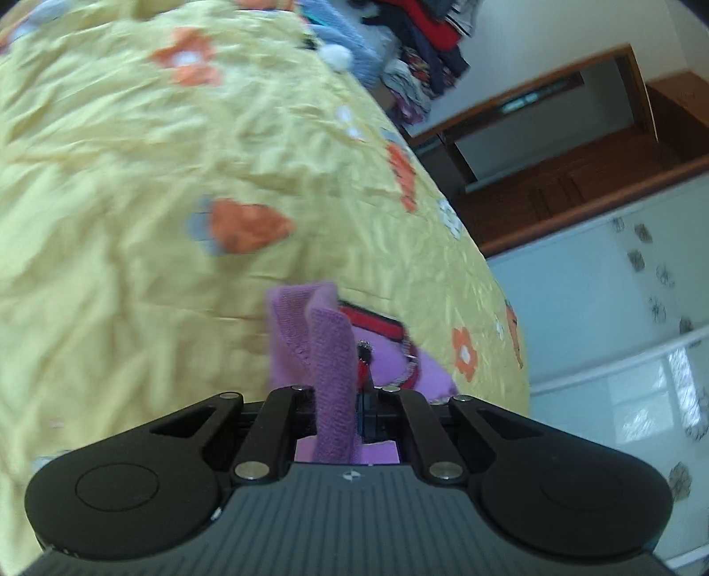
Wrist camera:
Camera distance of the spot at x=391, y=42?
It's about 137.0 cm away.
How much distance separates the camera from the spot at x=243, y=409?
About 9.0 cm.
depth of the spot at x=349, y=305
It's about 32.0 cm away.
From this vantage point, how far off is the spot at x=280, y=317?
It's about 15.8 cm away.
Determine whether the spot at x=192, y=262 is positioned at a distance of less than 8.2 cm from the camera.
no
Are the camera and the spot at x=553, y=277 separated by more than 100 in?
no
